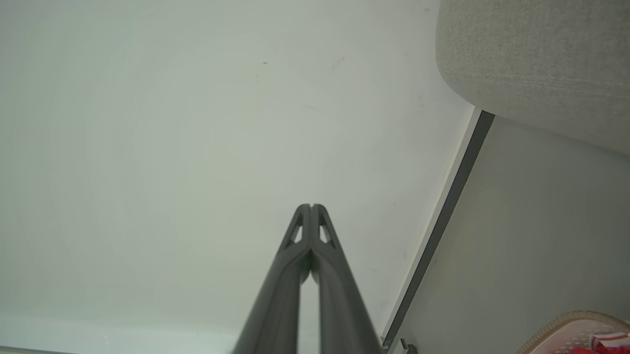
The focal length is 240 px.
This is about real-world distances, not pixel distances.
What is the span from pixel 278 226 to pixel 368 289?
436 mm

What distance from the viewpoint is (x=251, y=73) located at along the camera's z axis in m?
0.54

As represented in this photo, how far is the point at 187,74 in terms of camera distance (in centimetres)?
53.7

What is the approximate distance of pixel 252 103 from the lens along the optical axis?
1.882ft

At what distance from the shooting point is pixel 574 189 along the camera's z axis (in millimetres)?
418

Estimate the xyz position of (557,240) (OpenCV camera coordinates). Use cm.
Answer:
(47.3, 8.6, 44.3)

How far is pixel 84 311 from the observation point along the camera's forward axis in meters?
0.90

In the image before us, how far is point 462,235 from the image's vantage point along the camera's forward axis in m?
0.71

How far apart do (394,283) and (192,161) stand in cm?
80.0

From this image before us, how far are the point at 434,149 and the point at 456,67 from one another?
1.282ft

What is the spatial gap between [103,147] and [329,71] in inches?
23.94

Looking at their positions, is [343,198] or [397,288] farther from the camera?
[397,288]

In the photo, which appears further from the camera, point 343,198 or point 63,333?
point 63,333

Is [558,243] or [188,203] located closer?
[558,243]

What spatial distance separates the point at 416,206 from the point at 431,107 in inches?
11.36

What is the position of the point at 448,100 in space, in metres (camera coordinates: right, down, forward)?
(0.333, -0.238, 0.587)

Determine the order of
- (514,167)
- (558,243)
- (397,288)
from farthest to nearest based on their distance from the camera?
(397,288)
(514,167)
(558,243)

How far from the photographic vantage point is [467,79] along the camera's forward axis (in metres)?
0.28

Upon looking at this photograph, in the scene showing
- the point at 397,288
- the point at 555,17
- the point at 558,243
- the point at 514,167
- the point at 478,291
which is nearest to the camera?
the point at 555,17

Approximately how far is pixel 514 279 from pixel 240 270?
775 mm

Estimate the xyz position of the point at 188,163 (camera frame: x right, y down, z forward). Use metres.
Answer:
(-0.335, -0.088, 0.638)

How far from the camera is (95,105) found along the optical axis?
556 mm

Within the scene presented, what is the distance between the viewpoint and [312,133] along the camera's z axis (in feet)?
2.01
